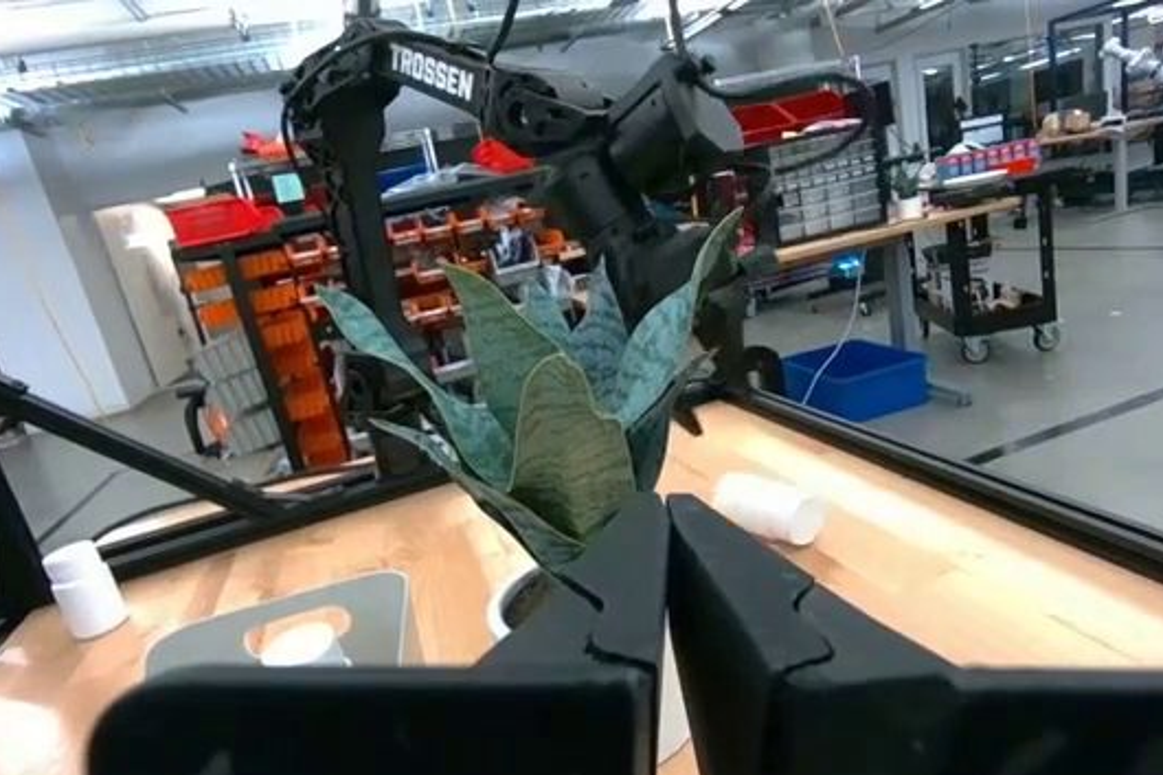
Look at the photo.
length of the bottle seen at x=82, y=578: 77 millimeters
real distance the spiky green plant seen at x=558, y=442 to the bottle seen at x=82, y=578: 514 millimeters
